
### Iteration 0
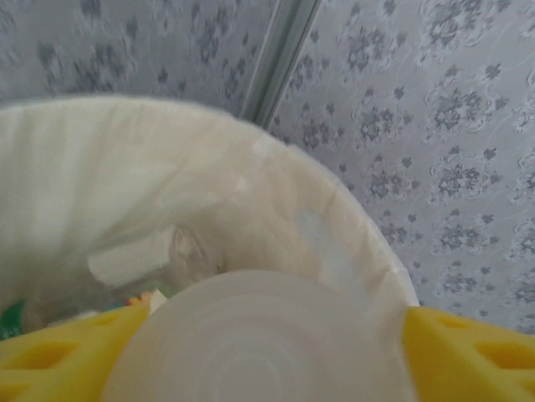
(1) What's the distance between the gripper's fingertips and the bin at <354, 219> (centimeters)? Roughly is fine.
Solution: 12 cm.

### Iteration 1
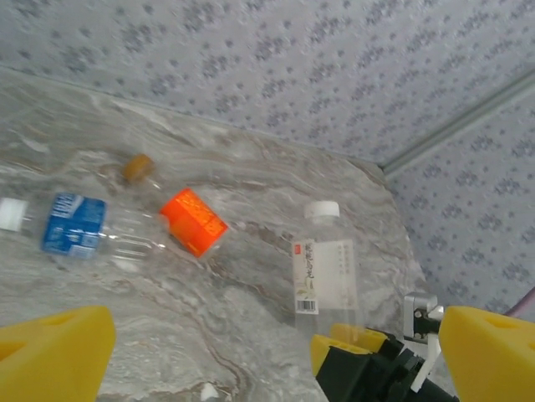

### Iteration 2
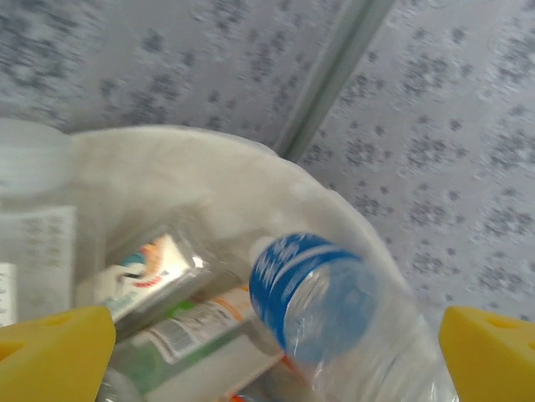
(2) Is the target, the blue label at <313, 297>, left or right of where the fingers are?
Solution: Right.
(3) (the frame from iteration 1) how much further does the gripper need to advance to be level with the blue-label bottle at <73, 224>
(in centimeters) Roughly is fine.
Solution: 21 cm.

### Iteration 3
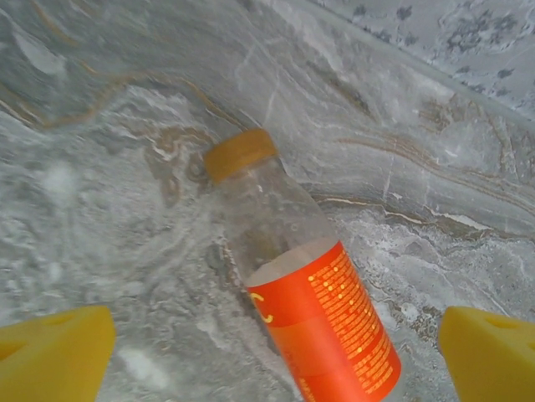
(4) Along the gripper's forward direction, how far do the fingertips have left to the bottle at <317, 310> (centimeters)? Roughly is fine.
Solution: 5 cm.
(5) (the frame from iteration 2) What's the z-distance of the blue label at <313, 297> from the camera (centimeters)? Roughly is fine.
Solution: 18 cm.
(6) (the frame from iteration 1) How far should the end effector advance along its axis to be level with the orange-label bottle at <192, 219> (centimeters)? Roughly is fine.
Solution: 29 cm.
